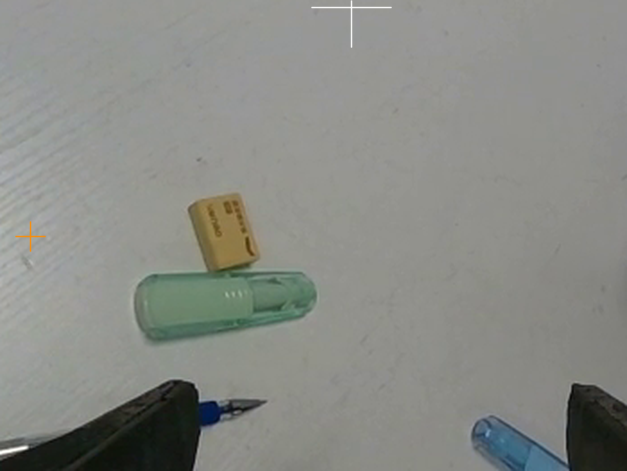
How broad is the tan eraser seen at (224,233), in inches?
approx. 1.0 inches

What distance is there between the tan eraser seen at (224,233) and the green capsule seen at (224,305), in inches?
approx. 1.3 inches

